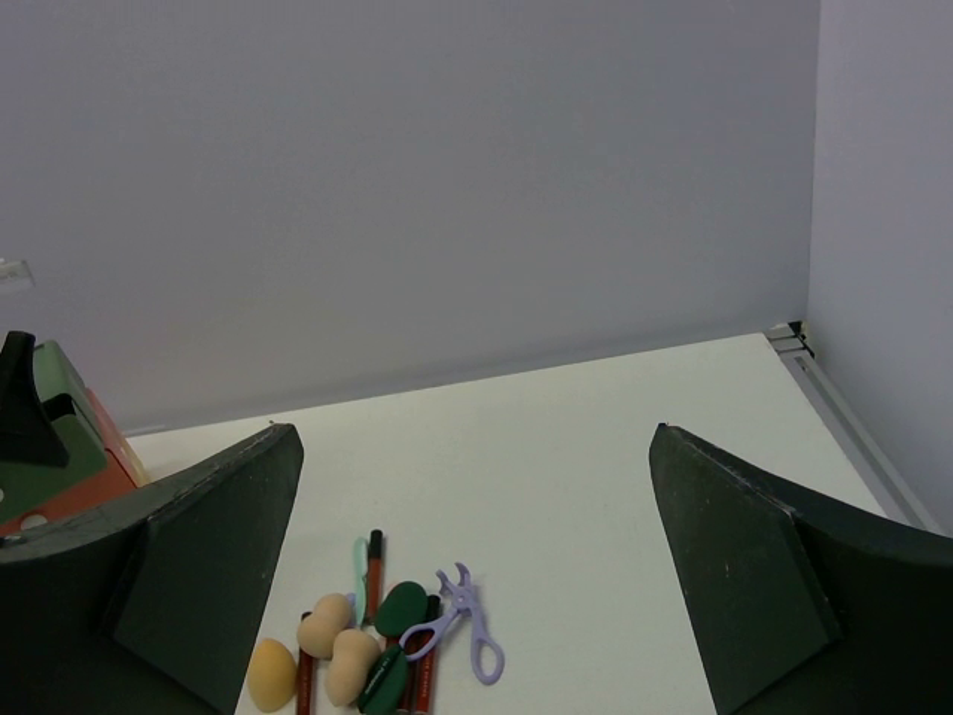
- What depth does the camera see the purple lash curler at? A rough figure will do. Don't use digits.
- forty-nine centimetres
